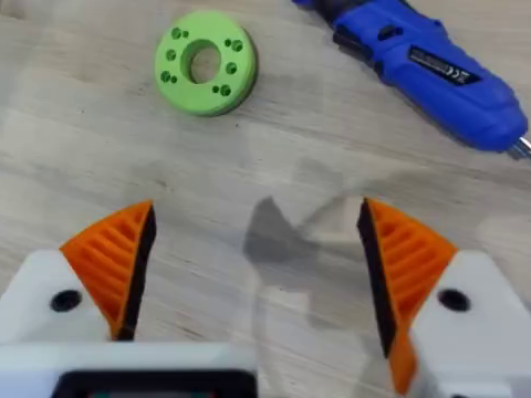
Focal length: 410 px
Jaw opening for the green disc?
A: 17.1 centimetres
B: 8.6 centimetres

B

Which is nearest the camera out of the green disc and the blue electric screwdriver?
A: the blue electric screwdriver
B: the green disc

A

